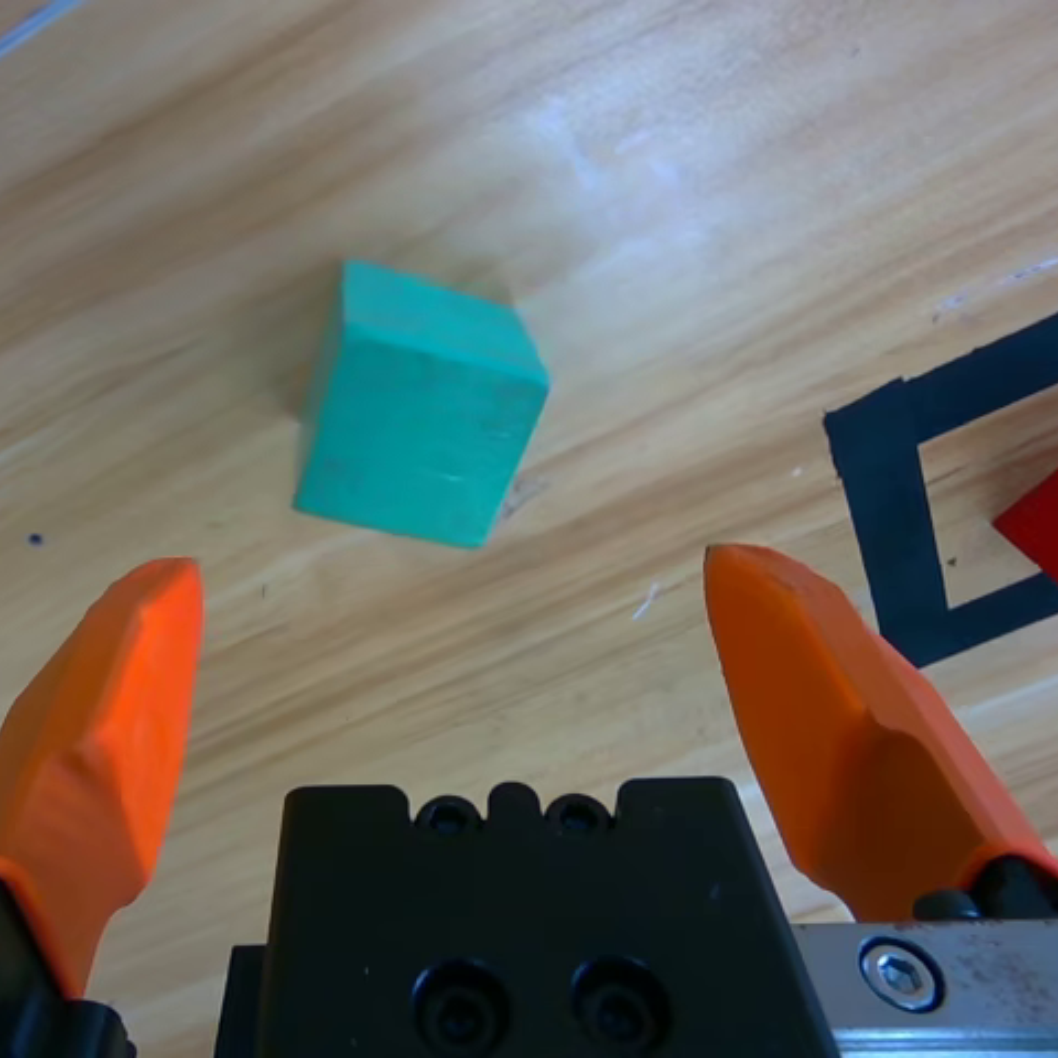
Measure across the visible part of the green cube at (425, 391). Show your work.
Actual size ≈ 5.4 cm
Opposite edges: (383, 532), (456, 292)
Apparent size = sqrt((456 - 383)^2 + (532 - 292)^2) = 251 px
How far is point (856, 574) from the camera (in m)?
0.243
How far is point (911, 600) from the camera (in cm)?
25.0
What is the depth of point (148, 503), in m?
0.216
